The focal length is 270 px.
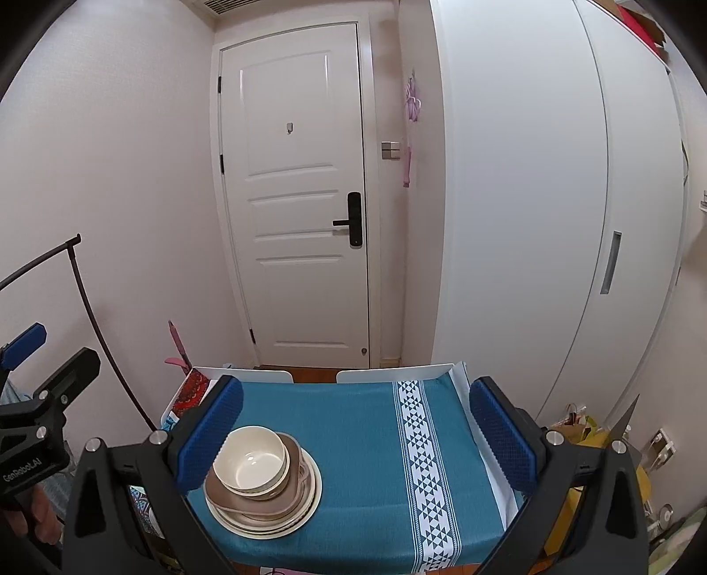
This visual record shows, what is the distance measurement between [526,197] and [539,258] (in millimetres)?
160

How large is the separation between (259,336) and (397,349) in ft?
2.641

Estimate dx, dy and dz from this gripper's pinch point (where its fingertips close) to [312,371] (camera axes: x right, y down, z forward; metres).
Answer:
(-0.232, 0.396, 1.457)

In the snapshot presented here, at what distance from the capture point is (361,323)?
56.95 inches

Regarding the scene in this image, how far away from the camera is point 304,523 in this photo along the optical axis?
0.844ft

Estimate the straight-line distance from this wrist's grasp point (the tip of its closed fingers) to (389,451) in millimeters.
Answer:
318

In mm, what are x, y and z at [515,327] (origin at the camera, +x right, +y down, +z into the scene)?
(450, 80, 649)

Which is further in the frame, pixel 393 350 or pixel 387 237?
pixel 393 350

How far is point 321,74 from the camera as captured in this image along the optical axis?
3.106 feet

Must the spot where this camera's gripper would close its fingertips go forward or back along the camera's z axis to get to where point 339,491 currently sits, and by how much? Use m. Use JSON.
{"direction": "forward", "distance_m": 0.177}

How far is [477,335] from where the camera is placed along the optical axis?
0.672 m

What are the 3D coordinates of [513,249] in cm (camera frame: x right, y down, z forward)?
(39.2, -11.9, 56.9)

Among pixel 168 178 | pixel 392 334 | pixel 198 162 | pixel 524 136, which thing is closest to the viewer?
pixel 524 136

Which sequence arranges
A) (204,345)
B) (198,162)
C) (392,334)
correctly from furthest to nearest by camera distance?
1. (392,334)
2. (204,345)
3. (198,162)

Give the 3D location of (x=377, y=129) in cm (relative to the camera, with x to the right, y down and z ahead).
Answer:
(11.7, -75.7, 105.3)

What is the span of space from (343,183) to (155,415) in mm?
1250

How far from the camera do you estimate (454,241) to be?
58.6cm

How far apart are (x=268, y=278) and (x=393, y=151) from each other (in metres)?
0.889

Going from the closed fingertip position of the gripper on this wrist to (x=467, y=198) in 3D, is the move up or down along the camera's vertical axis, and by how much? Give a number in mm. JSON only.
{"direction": "up", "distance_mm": 261}

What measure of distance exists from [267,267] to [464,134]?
44.49 inches

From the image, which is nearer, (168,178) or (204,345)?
(168,178)

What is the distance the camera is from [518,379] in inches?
28.19

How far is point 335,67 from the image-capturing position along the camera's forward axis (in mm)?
927

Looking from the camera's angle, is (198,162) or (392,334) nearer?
(198,162)

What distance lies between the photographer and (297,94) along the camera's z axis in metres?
0.999

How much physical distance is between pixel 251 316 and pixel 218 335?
0.299 meters

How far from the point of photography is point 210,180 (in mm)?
1041
